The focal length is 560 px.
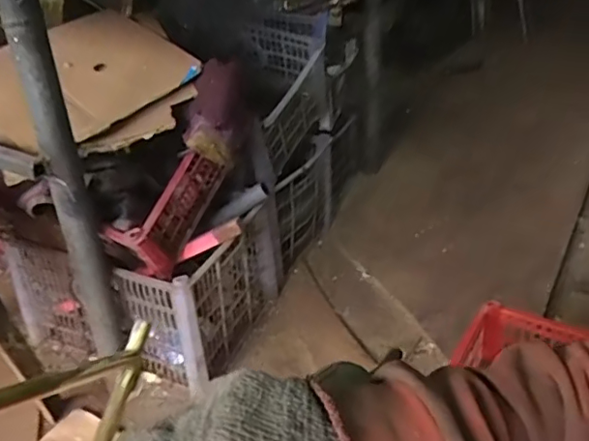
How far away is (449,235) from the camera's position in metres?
1.295

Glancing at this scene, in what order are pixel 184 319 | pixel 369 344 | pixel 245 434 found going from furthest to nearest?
pixel 369 344 > pixel 184 319 > pixel 245 434

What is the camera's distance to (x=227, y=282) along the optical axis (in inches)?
42.55

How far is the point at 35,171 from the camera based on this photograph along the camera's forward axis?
73.0cm

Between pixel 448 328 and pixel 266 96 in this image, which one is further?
pixel 266 96

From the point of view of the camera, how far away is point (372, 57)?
4.908 feet

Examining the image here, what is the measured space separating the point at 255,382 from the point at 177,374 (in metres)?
0.732

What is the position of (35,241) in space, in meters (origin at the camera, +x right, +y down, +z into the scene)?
(-0.441, 0.035, 0.951)

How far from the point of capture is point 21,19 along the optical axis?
2.096 ft

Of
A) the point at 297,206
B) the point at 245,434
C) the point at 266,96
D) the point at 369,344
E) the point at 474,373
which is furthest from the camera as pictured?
the point at 266,96

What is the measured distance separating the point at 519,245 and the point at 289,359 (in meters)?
0.622

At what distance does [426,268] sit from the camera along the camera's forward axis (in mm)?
1367

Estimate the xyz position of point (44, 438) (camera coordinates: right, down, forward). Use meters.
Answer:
(-0.391, 0.340, 0.889)

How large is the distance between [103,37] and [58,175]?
13.86 inches

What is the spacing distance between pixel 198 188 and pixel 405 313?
1.553 feet

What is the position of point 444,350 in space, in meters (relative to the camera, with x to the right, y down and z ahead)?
(0.275, 0.238, 1.040)

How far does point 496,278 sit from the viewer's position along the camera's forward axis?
133.1 centimetres

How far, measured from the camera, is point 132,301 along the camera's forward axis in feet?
2.994

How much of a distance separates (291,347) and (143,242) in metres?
0.372

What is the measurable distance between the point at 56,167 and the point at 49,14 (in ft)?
4.698

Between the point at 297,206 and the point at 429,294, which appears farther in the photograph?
the point at 429,294

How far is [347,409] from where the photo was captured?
0.293 m

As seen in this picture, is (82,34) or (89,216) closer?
(89,216)
